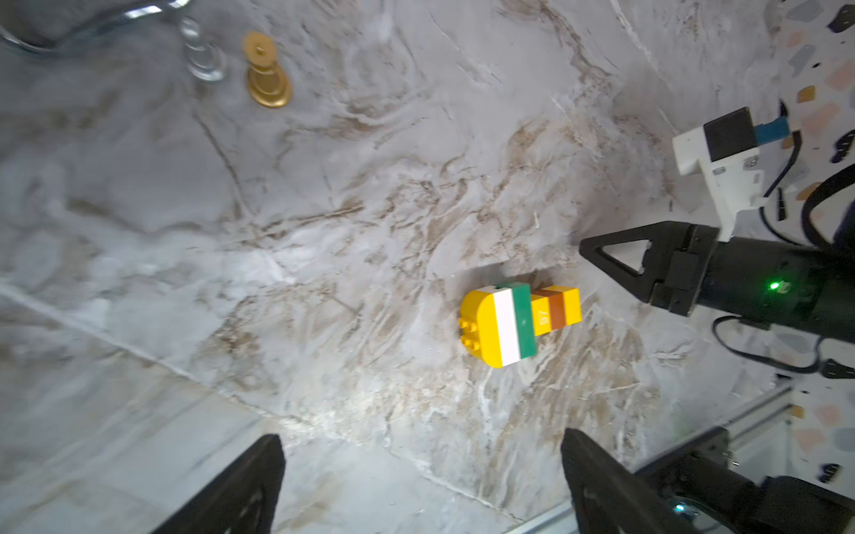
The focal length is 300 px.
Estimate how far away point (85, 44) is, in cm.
18.3
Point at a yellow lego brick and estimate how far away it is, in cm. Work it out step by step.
Pixel: (571, 293)
Opposite edges: (559, 285), (581, 321)
Span in pixels = √((581 - 559)² + (321 - 285)²) = 42 px
Actual span ≈ 4.1 cm
Distance = focal length × actual span / span in pixels = 300 × 4.1 / 42 = 29.3 cm
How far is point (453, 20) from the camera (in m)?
0.27
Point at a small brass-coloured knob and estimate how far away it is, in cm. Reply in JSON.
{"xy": [268, 82], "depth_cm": 20.2}
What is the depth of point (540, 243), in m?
0.32
